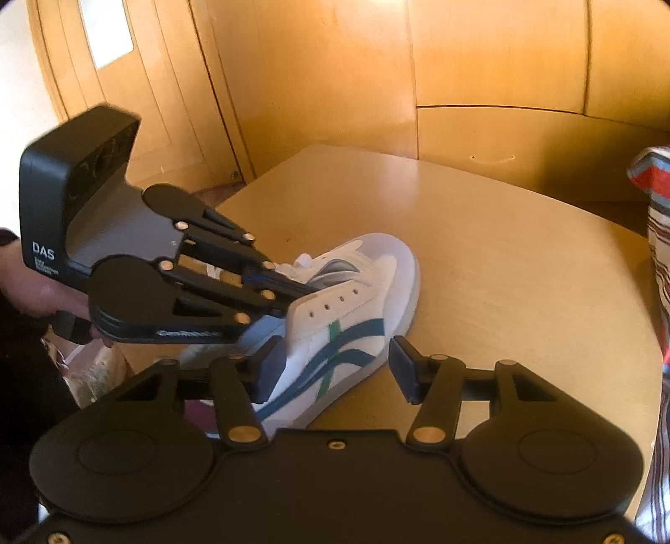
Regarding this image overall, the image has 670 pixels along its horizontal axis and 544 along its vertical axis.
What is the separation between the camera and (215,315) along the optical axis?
14.9cm

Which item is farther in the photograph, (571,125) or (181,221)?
(571,125)

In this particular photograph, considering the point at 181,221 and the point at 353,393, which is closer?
the point at 181,221

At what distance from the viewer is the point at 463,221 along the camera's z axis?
0.40m

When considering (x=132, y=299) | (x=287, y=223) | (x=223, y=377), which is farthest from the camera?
(x=287, y=223)

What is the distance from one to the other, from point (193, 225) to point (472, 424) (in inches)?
9.85

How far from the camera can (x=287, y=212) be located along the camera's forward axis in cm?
47.6

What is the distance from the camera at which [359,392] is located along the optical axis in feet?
0.86

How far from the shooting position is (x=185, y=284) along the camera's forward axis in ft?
0.48

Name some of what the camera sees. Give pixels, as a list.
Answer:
- shoe [352, 310]

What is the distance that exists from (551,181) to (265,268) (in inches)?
30.91

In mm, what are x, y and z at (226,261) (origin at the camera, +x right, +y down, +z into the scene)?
(-74, -18, 193)

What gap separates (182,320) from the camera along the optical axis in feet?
0.43

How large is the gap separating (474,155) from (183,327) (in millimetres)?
665

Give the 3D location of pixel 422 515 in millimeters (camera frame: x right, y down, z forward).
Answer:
(13, 37, 40)

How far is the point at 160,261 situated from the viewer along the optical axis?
0.472ft

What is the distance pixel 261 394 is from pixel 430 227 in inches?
14.08

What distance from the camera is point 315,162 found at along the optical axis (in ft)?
1.93
